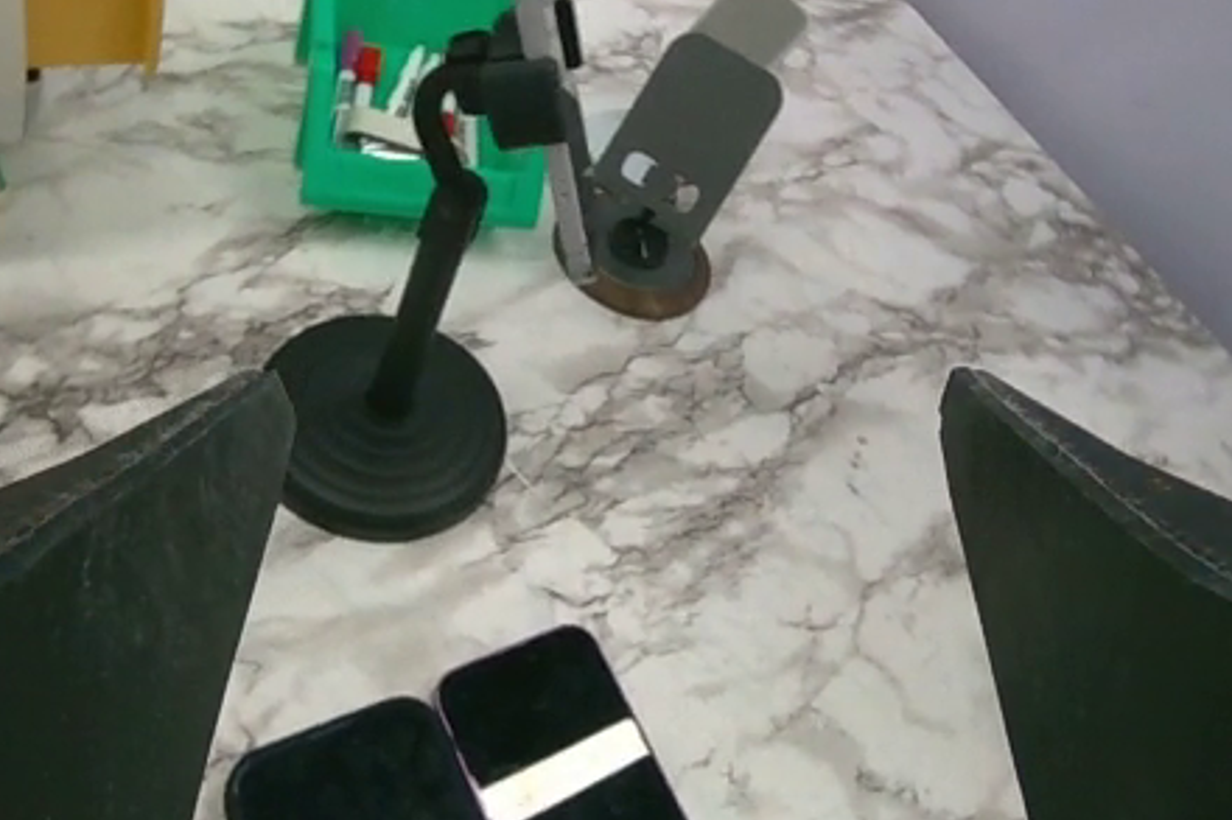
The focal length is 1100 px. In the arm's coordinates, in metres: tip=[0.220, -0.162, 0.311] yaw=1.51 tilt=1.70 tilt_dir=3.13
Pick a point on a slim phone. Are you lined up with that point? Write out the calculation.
Slim phone: pixel (536, 32)
Spot straight below the gripper: below the picture
Error right in the picture ~ -0.009 m
Error up in the picture ~ 0.180 m
Picture right, in the arm's axes = (cos(yaw), sin(yaw)) = (cos(1.51), sin(1.51)) = (0.061, 0.998)
Picture up, in the arm's axes = (-sin(yaw), cos(yaw)) = (-0.998, 0.061)
Move = error right * picture right + error up * picture up = -0.009 * (0.061, 0.998) + 0.180 * (-0.998, 0.061) = (-0.180, 0.002) m
Target = tip + move = (0.220, -0.162) + (-0.180, 0.002) = (0.040, -0.160) m
Length of the move = sqrt((-0.180)**2 + 0.002**2) = 0.180 m
Lined up (within 0.02 m)? 0.180 >= 0.02, so no
